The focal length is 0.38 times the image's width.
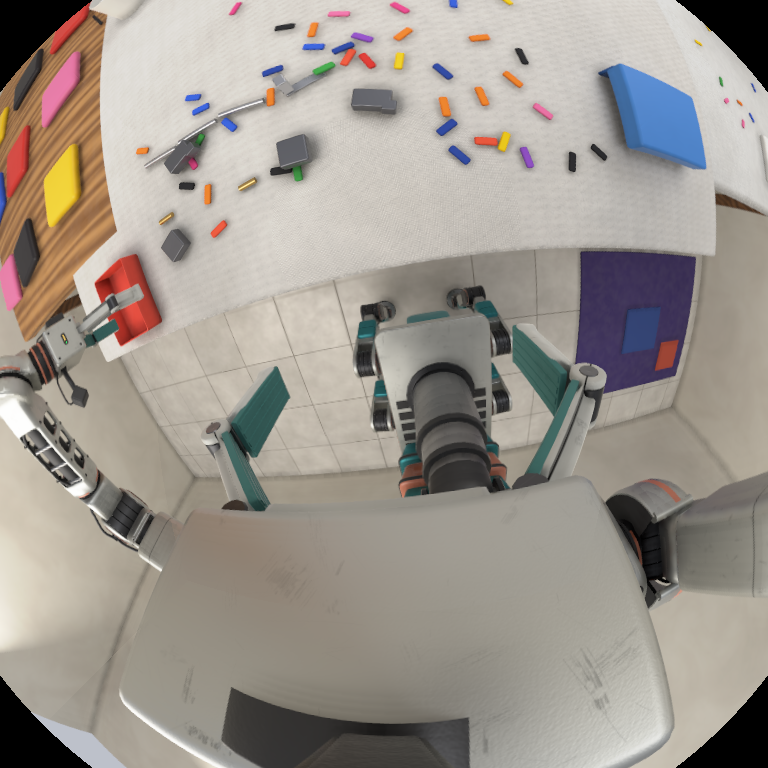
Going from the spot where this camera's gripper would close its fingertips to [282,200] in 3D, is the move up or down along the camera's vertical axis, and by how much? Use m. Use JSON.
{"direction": "up", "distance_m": 0.300}

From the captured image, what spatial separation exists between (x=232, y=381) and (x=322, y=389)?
536 mm

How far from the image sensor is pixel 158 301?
1.637ft

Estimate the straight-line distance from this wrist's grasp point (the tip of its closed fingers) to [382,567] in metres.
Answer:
0.14

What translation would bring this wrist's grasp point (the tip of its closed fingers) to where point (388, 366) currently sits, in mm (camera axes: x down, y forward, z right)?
(-34, 605, 6)

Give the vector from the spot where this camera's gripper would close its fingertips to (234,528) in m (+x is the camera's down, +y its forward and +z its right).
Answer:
(0.045, -0.119, -0.039)

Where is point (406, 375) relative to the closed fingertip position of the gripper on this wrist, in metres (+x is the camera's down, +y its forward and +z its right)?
(-0.010, 0.617, 0.055)

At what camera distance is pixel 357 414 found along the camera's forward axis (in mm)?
1566

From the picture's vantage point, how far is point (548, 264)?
1.09 meters

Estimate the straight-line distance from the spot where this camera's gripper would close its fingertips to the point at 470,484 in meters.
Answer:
0.37

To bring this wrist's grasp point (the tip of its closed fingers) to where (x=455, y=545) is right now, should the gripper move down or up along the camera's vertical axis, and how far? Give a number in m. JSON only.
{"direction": "down", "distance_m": 0.040}

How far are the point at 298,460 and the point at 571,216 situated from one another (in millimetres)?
1843

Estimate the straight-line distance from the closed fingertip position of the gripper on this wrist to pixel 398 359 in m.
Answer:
0.60

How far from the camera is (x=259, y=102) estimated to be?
0.965 feet

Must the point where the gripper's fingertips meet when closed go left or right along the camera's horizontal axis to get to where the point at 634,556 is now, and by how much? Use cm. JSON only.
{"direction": "right", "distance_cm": 29.3}

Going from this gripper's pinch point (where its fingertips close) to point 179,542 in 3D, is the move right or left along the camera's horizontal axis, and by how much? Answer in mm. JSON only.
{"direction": "left", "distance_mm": 55}

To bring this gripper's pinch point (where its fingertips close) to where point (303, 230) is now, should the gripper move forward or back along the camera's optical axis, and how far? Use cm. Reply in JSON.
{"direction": "forward", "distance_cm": 26.4}

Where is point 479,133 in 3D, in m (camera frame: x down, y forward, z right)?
(-0.409, 0.332, 0.156)

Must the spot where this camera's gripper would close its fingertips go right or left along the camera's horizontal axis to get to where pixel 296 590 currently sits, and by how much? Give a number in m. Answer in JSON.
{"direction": "left", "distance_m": 0.021}

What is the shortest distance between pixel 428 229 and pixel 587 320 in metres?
1.23
